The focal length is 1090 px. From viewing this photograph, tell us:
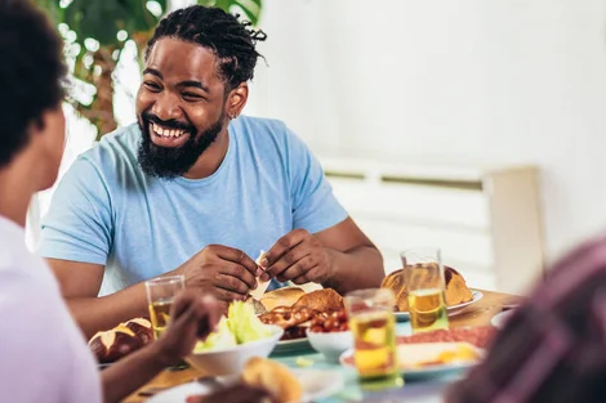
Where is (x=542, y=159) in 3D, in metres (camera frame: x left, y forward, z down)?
(-0.79, 3.60, -0.14)

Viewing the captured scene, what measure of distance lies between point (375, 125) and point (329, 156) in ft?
0.82

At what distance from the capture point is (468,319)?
1940 mm

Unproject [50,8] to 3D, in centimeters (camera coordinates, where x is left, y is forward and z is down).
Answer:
(88, 380, -68)

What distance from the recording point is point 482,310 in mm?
2006

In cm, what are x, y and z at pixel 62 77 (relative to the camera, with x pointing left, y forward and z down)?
(31, 140, -16)

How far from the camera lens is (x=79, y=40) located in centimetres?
373

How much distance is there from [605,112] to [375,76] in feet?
4.22

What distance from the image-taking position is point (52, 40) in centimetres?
137

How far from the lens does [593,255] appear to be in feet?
2.63

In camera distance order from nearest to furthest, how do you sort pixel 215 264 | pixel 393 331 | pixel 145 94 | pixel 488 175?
pixel 393 331, pixel 215 264, pixel 145 94, pixel 488 175

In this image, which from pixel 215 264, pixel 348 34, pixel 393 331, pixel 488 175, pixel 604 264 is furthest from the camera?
pixel 348 34

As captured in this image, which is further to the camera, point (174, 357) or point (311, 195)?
point (311, 195)

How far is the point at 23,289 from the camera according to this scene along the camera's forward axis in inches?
48.7

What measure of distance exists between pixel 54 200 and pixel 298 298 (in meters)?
0.64

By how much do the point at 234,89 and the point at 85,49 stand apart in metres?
1.44

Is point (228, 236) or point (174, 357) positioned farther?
point (228, 236)

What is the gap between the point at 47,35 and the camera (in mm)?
1362

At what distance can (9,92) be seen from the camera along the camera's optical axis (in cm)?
131

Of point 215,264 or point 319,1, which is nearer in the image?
point 215,264

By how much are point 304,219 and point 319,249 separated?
0.36 m

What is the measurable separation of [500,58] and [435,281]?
2.03 meters

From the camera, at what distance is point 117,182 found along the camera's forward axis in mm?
2435
